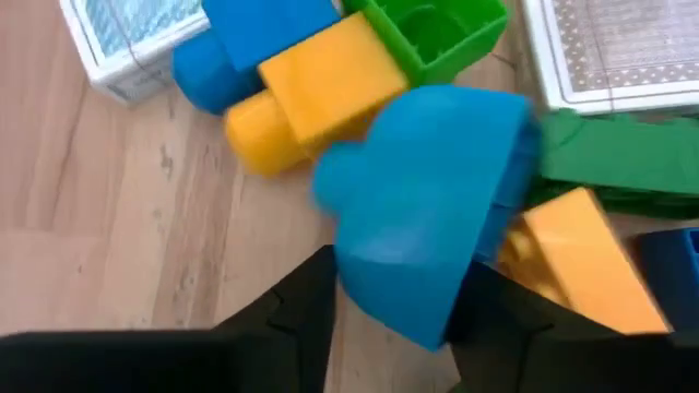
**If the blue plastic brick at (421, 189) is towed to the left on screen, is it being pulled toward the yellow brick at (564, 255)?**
no

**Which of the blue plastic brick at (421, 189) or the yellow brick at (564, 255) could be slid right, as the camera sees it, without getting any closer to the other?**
the yellow brick

